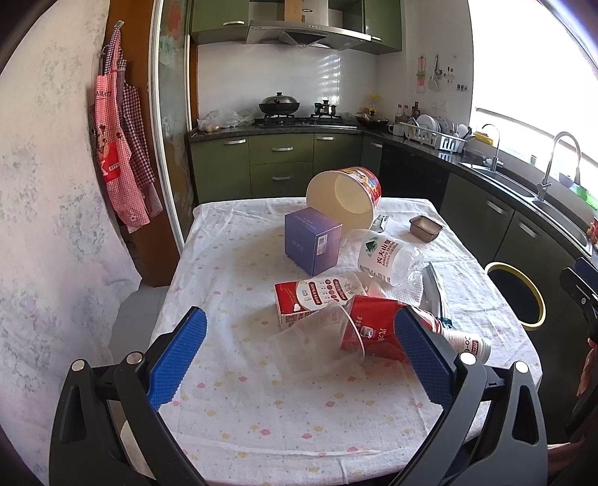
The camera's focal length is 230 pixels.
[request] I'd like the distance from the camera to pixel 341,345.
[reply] Approximately 8.9 in.
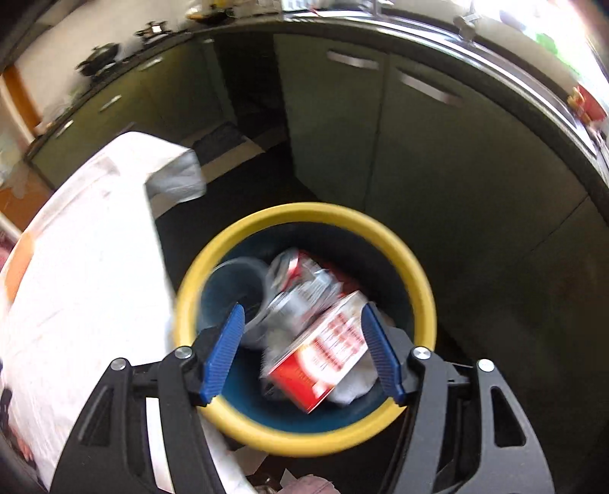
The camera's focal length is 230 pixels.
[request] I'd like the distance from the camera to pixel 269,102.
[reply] Approximately 30.3 in.
